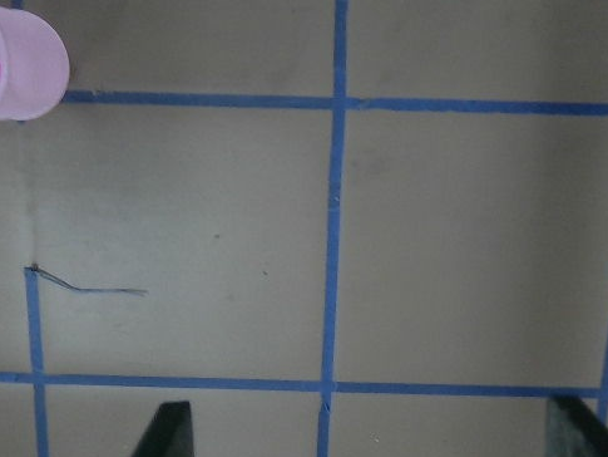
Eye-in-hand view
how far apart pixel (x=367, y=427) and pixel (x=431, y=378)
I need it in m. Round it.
Approx. 0.07 metres.
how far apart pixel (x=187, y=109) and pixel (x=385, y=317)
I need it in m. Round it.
Approx. 0.23 metres.
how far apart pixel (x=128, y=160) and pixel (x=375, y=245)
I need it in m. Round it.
Approx. 0.21 metres.
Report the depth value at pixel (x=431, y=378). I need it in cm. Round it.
Approx. 50 centimetres.
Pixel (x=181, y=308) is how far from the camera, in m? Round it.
Approx. 0.49 metres.
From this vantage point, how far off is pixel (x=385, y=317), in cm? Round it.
Approx. 49 centimetres.
